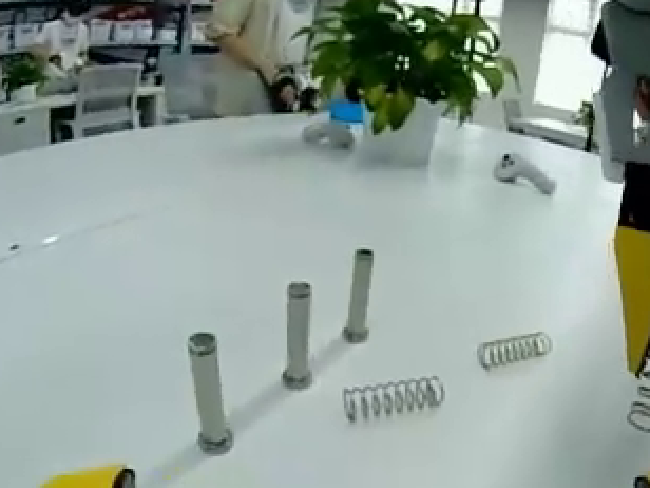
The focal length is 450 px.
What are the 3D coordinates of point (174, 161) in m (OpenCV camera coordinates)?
(-0.261, -0.141, 0.729)

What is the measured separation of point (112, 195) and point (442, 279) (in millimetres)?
422

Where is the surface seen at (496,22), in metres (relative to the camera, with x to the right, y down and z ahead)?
(2.148, -2.990, 5.078)

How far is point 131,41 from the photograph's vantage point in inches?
203.90

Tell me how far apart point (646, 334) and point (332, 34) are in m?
0.79

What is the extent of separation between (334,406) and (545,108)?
18.521 ft

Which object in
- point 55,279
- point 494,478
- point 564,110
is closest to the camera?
point 494,478

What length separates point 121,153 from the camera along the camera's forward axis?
0.79 m

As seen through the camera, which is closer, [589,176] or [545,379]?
[545,379]

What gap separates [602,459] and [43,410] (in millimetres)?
296

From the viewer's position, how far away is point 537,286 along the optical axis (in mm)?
369

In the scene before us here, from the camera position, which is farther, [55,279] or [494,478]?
[55,279]

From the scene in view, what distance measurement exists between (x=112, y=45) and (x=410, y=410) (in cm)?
621.0

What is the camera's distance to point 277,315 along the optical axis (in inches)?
11.83

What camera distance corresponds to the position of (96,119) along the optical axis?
2.69 metres

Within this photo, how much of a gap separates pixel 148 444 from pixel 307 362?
94mm

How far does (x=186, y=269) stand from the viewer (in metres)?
0.36

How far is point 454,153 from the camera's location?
3.364ft

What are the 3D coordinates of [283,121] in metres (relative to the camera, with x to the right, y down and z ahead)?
(-0.130, -0.366, 1.306)

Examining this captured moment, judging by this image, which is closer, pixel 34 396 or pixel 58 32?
pixel 34 396

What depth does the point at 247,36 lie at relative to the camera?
1.45m

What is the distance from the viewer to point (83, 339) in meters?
0.26

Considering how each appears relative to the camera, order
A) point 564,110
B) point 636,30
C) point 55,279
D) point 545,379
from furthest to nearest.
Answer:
1. point 564,110
2. point 55,279
3. point 545,379
4. point 636,30
